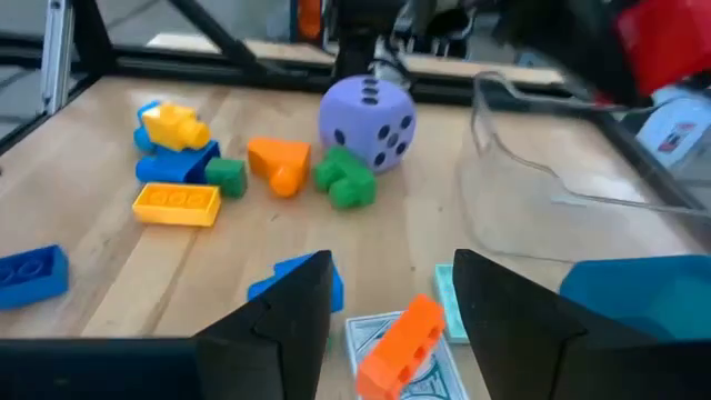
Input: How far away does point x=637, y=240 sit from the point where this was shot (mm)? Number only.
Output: 356
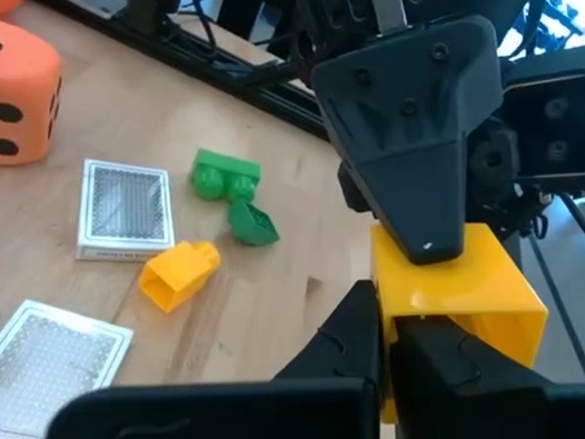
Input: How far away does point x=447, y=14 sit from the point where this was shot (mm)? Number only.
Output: 136
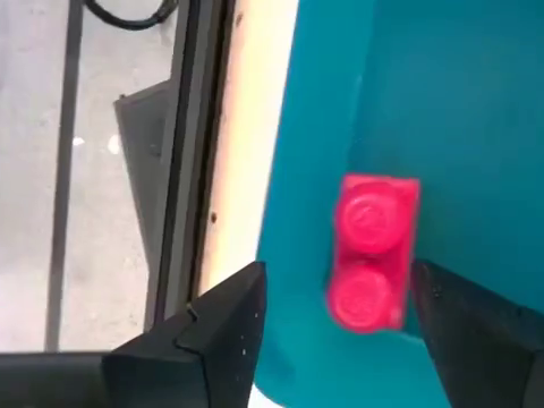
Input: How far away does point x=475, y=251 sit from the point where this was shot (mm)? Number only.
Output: 148
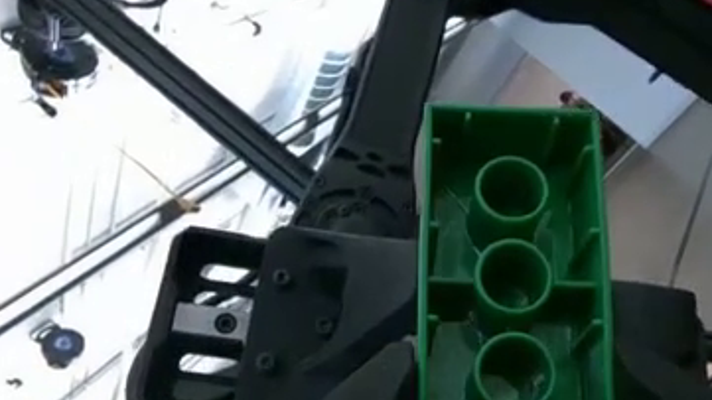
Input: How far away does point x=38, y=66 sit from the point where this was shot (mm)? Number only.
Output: 2768
